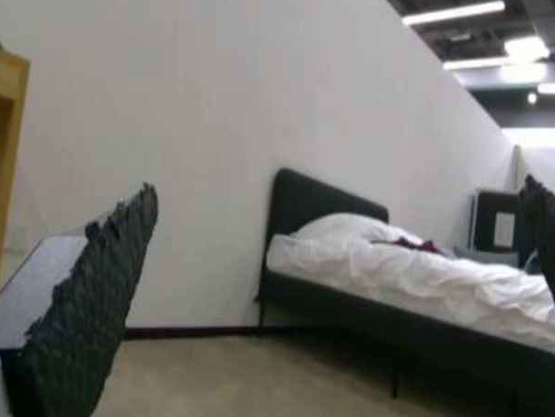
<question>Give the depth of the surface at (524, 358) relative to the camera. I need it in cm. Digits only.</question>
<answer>183.7</answer>
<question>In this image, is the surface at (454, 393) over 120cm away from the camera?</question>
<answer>Yes.</answer>
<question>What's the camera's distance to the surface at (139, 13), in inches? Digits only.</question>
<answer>86.7</answer>
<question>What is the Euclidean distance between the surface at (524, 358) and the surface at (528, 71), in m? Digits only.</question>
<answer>6.864</answer>
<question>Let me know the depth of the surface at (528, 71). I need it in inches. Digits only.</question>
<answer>292.3</answer>
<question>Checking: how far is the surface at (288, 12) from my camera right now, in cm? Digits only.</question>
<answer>294.3</answer>
